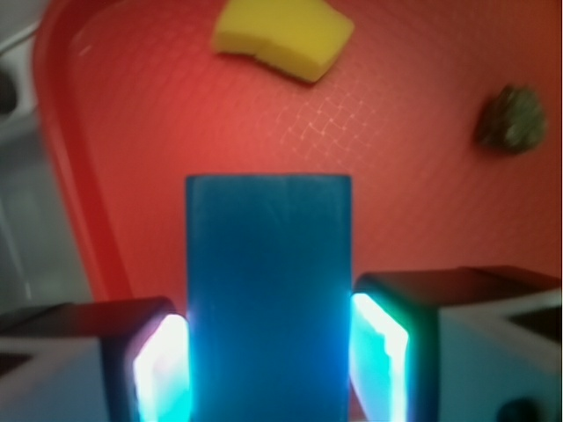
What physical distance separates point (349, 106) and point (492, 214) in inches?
4.04

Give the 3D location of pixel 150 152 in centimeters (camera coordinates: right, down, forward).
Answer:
(-6.6, -3.6, 16.3)

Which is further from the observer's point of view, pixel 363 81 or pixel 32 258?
pixel 32 258

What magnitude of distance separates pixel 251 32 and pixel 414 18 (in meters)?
0.089

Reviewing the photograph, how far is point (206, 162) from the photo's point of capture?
0.162 meters

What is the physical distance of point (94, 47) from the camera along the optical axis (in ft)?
0.505

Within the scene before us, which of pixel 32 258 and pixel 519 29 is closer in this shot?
pixel 519 29

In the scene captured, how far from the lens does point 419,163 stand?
0.155 meters

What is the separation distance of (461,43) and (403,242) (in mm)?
112

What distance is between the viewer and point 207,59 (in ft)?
0.497

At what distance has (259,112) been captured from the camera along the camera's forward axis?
0.155 meters

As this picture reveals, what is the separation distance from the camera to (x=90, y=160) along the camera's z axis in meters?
0.166

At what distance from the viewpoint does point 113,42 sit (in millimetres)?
153

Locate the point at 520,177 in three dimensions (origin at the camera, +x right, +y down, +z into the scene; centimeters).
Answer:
(14.4, -2.2, 15.3)

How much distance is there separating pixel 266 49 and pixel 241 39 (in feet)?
0.041

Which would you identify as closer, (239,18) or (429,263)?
(239,18)

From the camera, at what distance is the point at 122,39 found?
0.499ft
